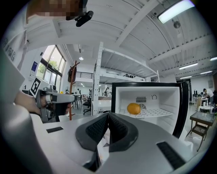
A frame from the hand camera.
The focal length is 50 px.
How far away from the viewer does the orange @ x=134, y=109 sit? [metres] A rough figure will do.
Approx. 0.26 m.
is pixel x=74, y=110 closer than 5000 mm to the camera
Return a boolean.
True
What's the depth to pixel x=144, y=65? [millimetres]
Approx. 1016 mm.
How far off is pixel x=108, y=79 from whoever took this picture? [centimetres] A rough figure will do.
Approx. 80 cm.
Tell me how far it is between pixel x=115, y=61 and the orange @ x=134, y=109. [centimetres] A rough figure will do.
Approx. 98 cm.
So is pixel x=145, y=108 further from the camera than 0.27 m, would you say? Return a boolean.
True
